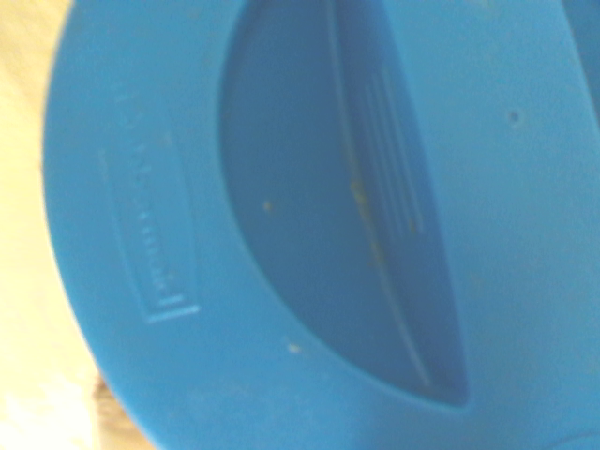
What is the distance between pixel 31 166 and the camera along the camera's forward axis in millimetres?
433

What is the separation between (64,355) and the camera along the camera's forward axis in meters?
0.546

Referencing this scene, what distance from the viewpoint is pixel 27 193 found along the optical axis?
1.460ft

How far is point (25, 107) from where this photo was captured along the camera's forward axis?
409mm

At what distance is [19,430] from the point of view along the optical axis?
22.76 inches

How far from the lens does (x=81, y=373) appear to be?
56.5cm

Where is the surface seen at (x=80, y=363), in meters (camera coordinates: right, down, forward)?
(-0.213, 0.133, 0.557)

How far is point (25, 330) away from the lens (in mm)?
515

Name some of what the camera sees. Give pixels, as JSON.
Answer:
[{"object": "blue lid", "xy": [300, 226]}]

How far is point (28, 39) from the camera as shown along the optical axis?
383mm
